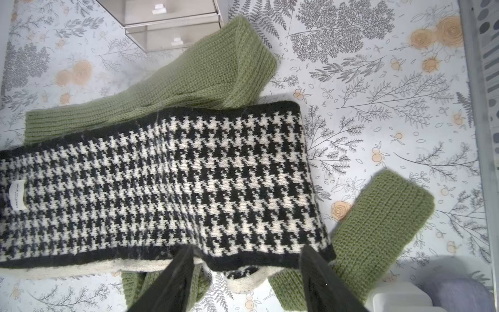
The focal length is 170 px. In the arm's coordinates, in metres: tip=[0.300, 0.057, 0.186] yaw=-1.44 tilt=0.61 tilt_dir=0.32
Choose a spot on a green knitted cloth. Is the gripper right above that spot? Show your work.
Green knitted cloth: pixel (392, 209)
Spot straight below the gripper: (260, 213)
Offset right in the image ≈ 0.180 m
Offset up in the image ≈ 0.004 m
Image right, in the arm's axes = (cos(yaw), sin(yaw)) = (cos(-1.44), sin(-1.44)) = (0.130, -0.991)
Image up, in the arm's axes = (-sin(yaw), cos(yaw)) = (0.991, 0.130)
Move = offset right · image right + offset up · image up = 0.180 · (0.130, -0.991) + 0.004 · (0.991, 0.130) = (0.027, -0.178) m
Target = tip + move = (0.300, 0.057) + (0.027, -0.178) = (0.327, -0.121) m
Length of the move = √(0.027² + (-0.178)²) = 0.180 m
Lined up (within 0.02 m)? 0.180 ≥ 0.02, so no
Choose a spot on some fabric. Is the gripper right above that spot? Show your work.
Fabric: pixel (219, 75)
Spot straight below the gripper: (260, 213)
Offset right in the image ≈ -0.070 m
Offset up in the image ≈ 0.196 m
Image right, in the arm's axes = (cos(yaw), sin(yaw)) = (cos(-1.44), sin(-1.44)) = (0.130, -0.991)
Image up, in the arm's axes = (-sin(yaw), cos(yaw)) = (0.991, 0.130)
Move = offset right · image right + offset up · image up = -0.070 · (0.130, -0.991) + 0.196 · (0.991, 0.130) = (0.185, 0.095) m
Target = tip + move = (0.300, 0.057) + (0.185, 0.095) = (0.485, 0.152) m
Length of the move = √(0.185² + 0.095²) = 0.208 m
Lined up (within 0.02 m)? 0.208 ≥ 0.02, so no
